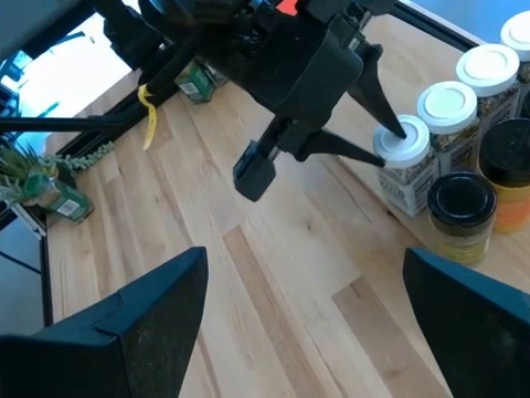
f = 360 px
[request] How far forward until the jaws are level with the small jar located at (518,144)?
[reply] The small jar located at (518,144) is 14.6 cm ahead.
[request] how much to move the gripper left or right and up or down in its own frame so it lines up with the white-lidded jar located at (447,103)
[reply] The in-plane displacement from the gripper axis to the white-lidded jar located at (447,103) amounts to 12.8 cm right and 2.8 cm up.
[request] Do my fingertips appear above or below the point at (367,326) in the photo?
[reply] In the photo, the fingertips are above the point at (367,326).
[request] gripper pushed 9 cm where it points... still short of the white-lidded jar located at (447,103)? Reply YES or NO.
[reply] YES
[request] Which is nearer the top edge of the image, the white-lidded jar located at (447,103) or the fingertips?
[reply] The white-lidded jar located at (447,103) is closer to the top edge than the fingertips.
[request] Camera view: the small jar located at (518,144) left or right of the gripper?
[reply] Right for the small jar located at (518,144).
